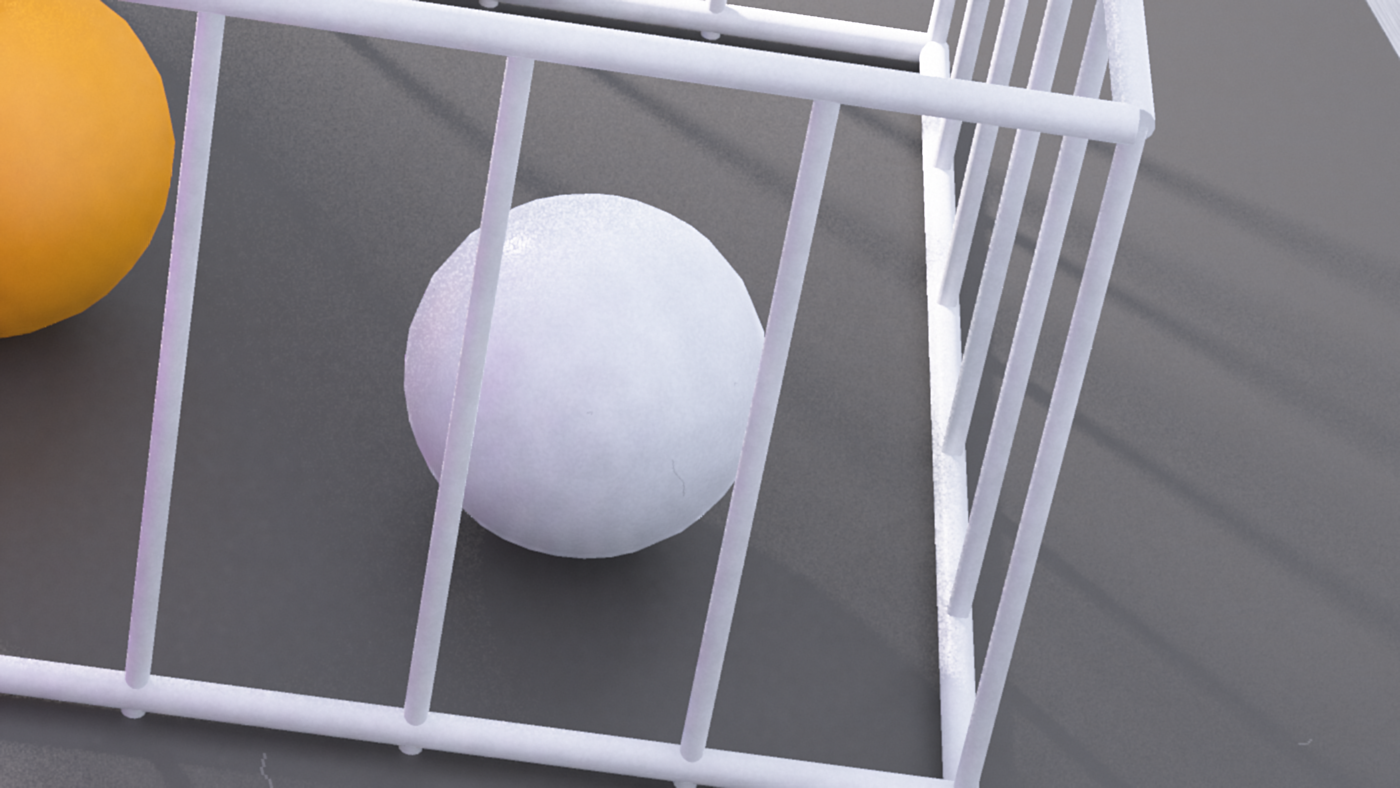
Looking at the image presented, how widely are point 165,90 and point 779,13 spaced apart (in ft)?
0.43

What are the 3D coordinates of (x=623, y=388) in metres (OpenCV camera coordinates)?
(-0.013, -0.001, 0.791)

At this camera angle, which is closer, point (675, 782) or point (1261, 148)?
point (675, 782)

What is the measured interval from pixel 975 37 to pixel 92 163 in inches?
7.43

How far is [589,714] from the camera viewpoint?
800 mm

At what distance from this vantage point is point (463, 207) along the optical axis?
2.995 feet

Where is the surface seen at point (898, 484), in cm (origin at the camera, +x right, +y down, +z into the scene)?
(3.7, 1.7, 86.5)

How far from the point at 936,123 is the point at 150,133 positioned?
0.609 ft

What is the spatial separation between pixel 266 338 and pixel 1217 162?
214 mm

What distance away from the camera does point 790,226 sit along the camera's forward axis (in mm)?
720

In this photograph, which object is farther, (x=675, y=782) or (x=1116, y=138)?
(x=675, y=782)

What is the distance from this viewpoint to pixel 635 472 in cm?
79.7

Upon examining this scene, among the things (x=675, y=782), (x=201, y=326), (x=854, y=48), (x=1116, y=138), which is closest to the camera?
(x=1116, y=138)

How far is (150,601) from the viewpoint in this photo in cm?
76.6

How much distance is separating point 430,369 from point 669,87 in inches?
6.64

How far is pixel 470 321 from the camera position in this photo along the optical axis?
0.73 meters

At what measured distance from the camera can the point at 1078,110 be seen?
705mm

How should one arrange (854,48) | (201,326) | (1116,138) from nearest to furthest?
(1116,138), (201,326), (854,48)

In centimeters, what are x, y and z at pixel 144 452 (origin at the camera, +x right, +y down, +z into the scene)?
(-9.9, 1.0, 83.7)

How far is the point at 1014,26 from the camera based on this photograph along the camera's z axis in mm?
861

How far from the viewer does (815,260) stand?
91.7 cm

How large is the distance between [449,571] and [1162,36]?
0.30 meters
